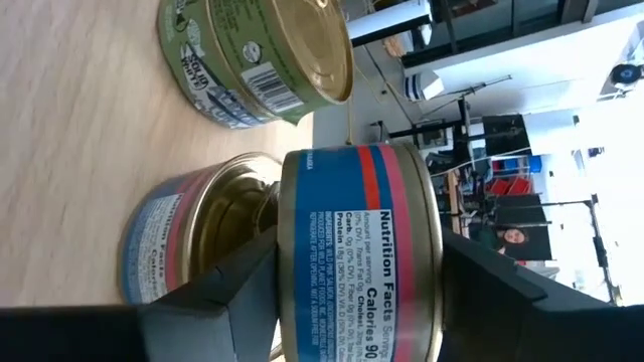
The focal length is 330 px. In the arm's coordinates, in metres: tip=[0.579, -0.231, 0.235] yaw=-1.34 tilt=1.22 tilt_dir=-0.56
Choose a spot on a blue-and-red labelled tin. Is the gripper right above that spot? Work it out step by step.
Blue-and-red labelled tin: pixel (359, 256)
Spot straight below the gripper: (178, 253)
Offset right in the image ≈ -0.021 m (as if seen from straight overhead; perspective puts the point's pixel right of the landing spot)
Offset up in the image ≈ -0.010 m
Image right, in the arm's axes = (cos(yaw), sin(yaw)) = (cos(-1.34), sin(-1.34)) = (0.229, -0.973)
Image up, in the arm's axes = (-sin(yaw), cos(yaw)) = (0.973, 0.229)
Move = offset right × image right + offset up × image up = -0.021 × (0.229, -0.973) + (-0.010) × (0.973, 0.229) = (-0.015, 0.018) m
New position = tip + move = (0.579, -0.231) + (-0.015, 0.018) = (0.564, -0.213) m
Distance to move = √((-0.015)² + 0.018²) = 0.023 m
Lined up (within 0.02 m)? 0.023 ≥ 0.02, so no
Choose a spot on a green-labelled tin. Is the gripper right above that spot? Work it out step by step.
Green-labelled tin: pixel (257, 55)
Spot straight below the gripper: (178, 253)
Offset right in the image ≈ -0.018 m (as if seen from straight overhead; perspective puts the point's pixel right of the landing spot)
Offset up in the image ≈ 0.076 m
Image right, in the arm's axes = (cos(yaw), sin(yaw)) = (cos(-1.34), sin(-1.34)) = (0.229, -0.973)
Image up, in the arm's axes = (-sin(yaw), cos(yaw)) = (0.973, 0.229)
Move = offset right × image right + offset up × image up = -0.018 × (0.229, -0.973) + 0.076 × (0.973, 0.229) = (0.070, 0.035) m
New position = tip + move = (0.579, -0.231) + (0.070, 0.035) = (0.649, -0.196) m
Distance to move = √(0.070² + 0.035²) = 0.078 m
Lined up (within 0.02 m)? 0.078 ≥ 0.02, so no
